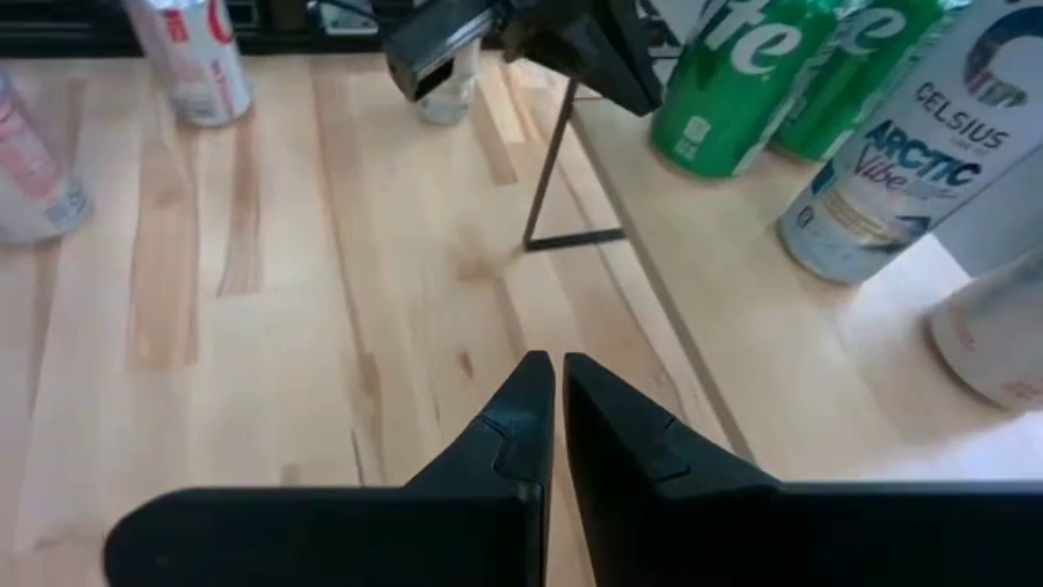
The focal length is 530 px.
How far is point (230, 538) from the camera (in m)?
0.04
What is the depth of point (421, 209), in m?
0.45
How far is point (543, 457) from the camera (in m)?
0.07
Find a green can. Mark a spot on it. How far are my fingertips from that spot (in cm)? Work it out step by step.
Where the fingertips would meet: pixel (569, 379), depth ≈ 10.9 cm
Green can: pixel (758, 41), depth ≈ 24.5 cm
Ahead = object depth - fingertip depth = 24.5 - 10.9 = 13.6 cm
Right of the fingertips ≈ 10.2 cm
Down from the fingertips ≈ -13.4 cm
Total distance = sqrt(ahead^2 + right^2 + down^2) = sqrt(13.6^2 + 10.2^2 + (-13.4)^2) = 21.6 cm
